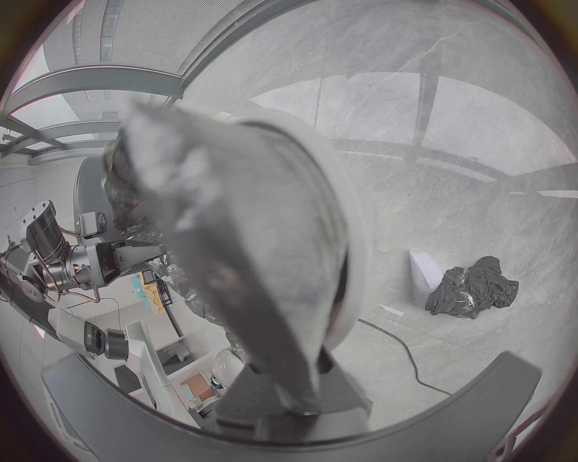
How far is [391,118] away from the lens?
0.21 meters

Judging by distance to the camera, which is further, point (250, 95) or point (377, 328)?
point (250, 95)

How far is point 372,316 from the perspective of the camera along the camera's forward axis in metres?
0.29

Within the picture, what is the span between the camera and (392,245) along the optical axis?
0.25m

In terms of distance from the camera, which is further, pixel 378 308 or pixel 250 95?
pixel 250 95

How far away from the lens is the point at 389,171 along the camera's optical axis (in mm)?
235

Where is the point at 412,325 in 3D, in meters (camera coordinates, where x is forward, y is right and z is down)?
(0.236, 0.255, 0.194)

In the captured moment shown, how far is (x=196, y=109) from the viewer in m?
0.64

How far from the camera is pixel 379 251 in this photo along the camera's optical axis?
270 mm

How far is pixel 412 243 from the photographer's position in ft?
0.76

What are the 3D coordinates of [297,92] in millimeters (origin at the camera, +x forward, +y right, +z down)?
(303, 22, -342)

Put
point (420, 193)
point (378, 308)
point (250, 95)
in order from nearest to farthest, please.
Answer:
point (420, 193) → point (378, 308) → point (250, 95)

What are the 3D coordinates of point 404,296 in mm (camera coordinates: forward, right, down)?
(246, 225, 126)

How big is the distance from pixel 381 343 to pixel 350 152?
427 mm

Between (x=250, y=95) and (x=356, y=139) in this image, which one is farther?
(x=250, y=95)

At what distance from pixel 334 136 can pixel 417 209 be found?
0.21 metres

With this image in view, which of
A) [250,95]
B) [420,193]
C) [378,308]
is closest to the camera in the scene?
[420,193]

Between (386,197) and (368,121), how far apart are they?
15.0 cm

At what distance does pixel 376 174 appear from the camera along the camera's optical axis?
24.9cm

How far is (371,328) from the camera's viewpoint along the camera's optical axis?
0.961ft

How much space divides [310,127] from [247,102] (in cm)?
28.1

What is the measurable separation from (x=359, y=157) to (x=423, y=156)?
115 mm

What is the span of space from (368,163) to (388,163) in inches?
1.47
